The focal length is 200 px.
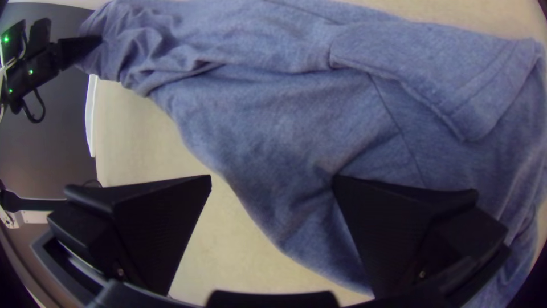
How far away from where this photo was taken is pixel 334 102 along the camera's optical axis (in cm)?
10.1

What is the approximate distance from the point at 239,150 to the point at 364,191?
0.08 meters

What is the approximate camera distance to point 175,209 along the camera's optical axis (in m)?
0.07

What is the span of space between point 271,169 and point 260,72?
0.06 m

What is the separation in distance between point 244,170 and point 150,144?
17.4cm

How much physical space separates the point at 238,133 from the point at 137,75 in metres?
0.16

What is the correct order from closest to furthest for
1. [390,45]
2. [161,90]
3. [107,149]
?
1. [390,45]
2. [161,90]
3. [107,149]

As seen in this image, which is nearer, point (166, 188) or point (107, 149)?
point (166, 188)

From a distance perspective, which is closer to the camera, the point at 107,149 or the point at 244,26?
the point at 244,26

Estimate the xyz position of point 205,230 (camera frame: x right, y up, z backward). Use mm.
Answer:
(-72, -105, -179)

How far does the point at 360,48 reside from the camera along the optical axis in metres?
0.09

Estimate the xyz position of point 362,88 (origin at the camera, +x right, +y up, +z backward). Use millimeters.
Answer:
(47, 23, -95)

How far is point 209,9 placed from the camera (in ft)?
0.46

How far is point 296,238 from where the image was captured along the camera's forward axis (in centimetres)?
10.8

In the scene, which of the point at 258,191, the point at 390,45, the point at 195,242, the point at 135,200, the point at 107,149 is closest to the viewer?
the point at 135,200

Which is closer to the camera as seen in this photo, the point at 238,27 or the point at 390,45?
the point at 390,45

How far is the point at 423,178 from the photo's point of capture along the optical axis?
0.259 ft

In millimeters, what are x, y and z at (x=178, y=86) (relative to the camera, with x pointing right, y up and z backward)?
(-82, 38, -151)

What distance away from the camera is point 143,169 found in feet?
0.78

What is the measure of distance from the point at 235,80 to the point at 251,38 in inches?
1.20

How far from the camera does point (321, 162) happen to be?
104 millimetres

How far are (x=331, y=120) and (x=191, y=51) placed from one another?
0.12 meters

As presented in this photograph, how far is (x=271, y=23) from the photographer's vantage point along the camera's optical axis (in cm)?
11.1
